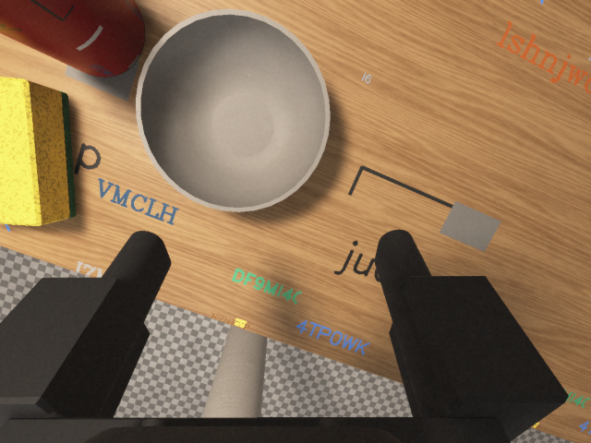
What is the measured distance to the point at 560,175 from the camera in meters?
0.25

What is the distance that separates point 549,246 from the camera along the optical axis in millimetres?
261

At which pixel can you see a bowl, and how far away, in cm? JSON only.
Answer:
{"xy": [233, 110], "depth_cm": 22.1}

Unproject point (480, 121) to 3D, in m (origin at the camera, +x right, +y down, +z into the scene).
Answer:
(0.153, -0.083, 0.236)

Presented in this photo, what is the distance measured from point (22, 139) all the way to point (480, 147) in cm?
34.0

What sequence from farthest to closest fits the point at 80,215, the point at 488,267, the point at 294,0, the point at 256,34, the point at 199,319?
1. the point at 199,319
2. the point at 488,267
3. the point at 80,215
4. the point at 294,0
5. the point at 256,34

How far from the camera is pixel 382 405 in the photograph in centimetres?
132.2

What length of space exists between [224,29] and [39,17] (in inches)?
3.71

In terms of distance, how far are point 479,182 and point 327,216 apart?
0.443ft

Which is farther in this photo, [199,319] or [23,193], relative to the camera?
[199,319]

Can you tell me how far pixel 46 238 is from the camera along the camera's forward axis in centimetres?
23.7

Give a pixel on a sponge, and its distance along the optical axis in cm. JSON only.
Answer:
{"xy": [34, 154], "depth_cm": 19.1}

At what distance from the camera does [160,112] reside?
0.20 m

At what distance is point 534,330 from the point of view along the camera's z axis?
277 mm

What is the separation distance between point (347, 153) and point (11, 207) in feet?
0.81

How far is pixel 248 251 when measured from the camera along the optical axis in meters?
0.25

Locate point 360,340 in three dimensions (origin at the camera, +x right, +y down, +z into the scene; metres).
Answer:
(0.062, 0.113, 0.270)

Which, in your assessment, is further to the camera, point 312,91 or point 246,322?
point 246,322

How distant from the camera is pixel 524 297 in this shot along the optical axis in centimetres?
27.0
